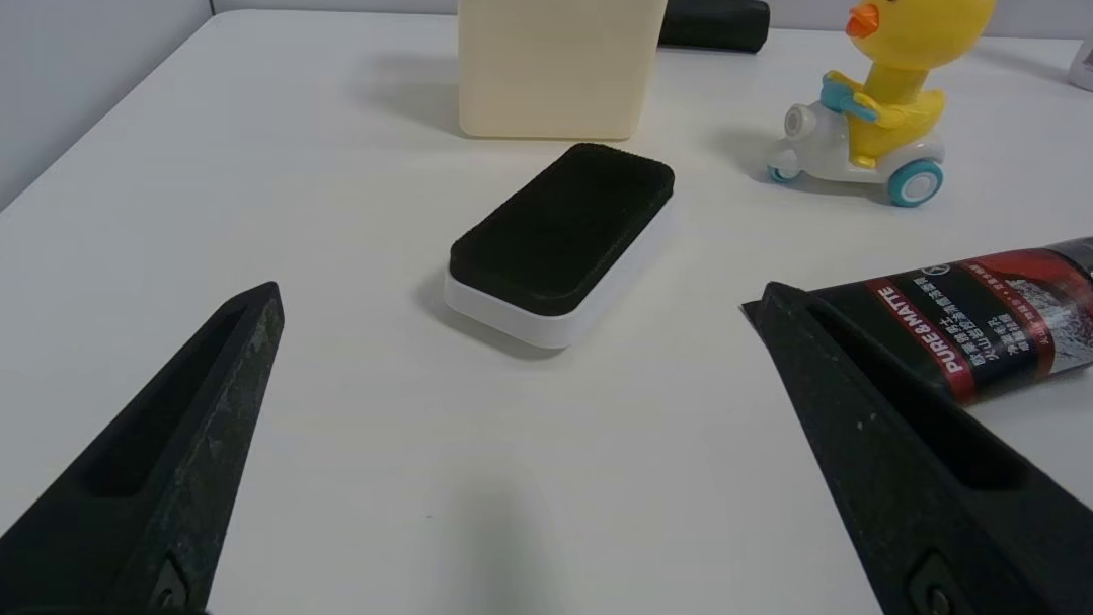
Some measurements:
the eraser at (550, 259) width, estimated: 2.5 inches.
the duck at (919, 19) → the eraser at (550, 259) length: 8.3 inches.
